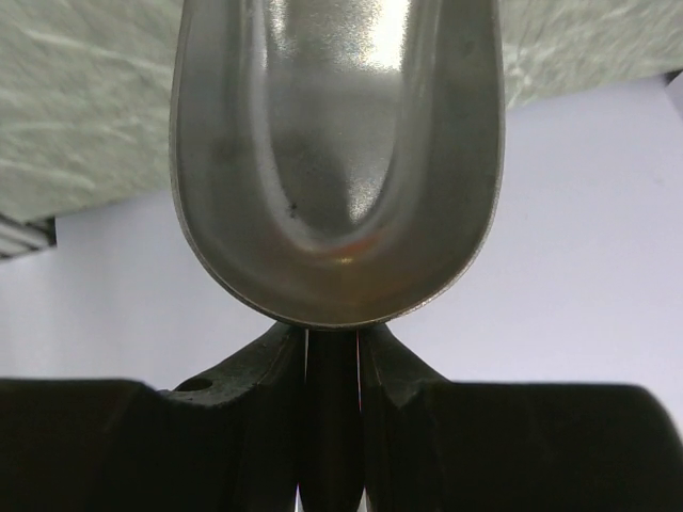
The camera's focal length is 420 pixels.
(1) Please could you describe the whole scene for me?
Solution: A shiny metal scoop-like object with a rounded end extends down from the top of the photo, above the dark gripper parts along the bottom. Behind it is a plain white surface, with a pale greenish-grey, streaked surface across the top.
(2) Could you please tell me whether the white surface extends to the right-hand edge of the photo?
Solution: Yes, it does.
(3) How much farther from the camera is the spot at pixel column 6, row 214 than the scoop @ column 336, row 160? No need to be exact. Answer in a sentence.
Solution: The spot at pixel column 6, row 214 is farther from the camera than the scoop @ column 336, row 160 by 0.23 meters.
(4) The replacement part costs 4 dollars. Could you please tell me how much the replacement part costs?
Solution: 4 dollars.
(5) What's the 3D distance the scoop @ column 336, row 160 to the spot at pixel column 632, row 299? No need to be exact. Answer in a sentence.
Solution: A string stretched from the scoop @ column 336, row 160 to the spot at pixel column 632, row 299 would measure 0.42 meters.
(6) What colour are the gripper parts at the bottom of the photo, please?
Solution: Black.
